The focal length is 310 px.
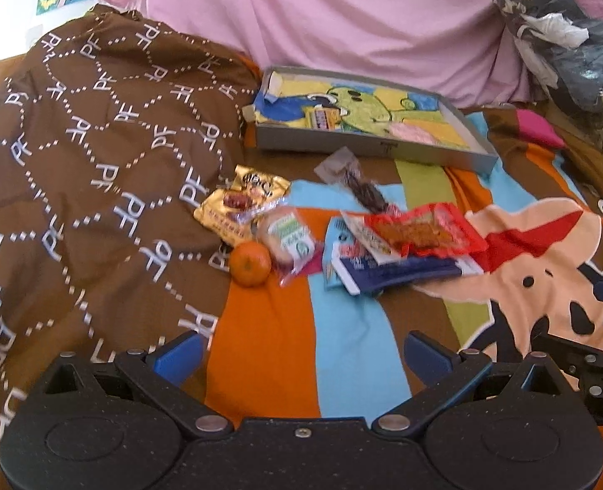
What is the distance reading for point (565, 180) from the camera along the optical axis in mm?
383

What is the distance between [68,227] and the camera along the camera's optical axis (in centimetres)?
19.5

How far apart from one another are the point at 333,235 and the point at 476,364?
228mm

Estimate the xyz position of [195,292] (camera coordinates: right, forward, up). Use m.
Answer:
(-0.080, 0.223, -0.035)

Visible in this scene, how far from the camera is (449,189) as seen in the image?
37.8cm

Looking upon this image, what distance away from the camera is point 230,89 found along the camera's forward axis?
0.387m

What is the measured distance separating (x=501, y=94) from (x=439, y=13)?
0.230 m

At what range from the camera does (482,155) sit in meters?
0.378

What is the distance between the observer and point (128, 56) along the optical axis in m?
0.306

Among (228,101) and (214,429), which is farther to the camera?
(228,101)

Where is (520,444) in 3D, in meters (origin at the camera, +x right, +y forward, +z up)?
(0.044, 0.040, -0.039)

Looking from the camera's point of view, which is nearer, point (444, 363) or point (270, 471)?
point (270, 471)

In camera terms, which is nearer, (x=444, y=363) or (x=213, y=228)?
(x=444, y=363)

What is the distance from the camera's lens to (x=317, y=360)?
0.678 feet

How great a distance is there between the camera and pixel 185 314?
19.6 centimetres

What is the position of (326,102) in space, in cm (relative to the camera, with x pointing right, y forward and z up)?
(4.2, 49.0, 24.2)

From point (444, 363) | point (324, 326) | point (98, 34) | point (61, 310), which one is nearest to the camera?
point (444, 363)

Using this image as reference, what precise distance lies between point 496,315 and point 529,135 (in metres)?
0.360

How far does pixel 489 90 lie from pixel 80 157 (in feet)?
2.512

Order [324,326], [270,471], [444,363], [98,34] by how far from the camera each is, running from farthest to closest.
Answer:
[98,34]
[324,326]
[444,363]
[270,471]

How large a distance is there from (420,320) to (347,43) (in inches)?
20.32

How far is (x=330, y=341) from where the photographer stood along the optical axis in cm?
22.2

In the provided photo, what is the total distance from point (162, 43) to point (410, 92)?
464 millimetres
